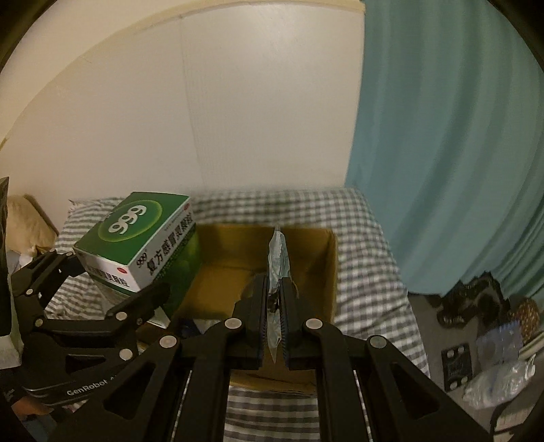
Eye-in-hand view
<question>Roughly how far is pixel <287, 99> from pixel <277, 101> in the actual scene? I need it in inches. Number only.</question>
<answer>0.8</answer>
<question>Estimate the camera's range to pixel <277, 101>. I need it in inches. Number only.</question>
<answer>13.0</answer>
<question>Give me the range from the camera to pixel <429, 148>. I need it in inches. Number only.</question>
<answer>16.8</answer>
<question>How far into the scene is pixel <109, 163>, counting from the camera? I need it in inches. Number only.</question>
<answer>15.6</answer>
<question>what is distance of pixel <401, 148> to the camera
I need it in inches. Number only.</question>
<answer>16.8</answer>
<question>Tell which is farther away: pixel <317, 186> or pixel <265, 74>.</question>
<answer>pixel <317, 186></answer>
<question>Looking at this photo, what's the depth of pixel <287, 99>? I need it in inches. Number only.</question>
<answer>12.9</answer>
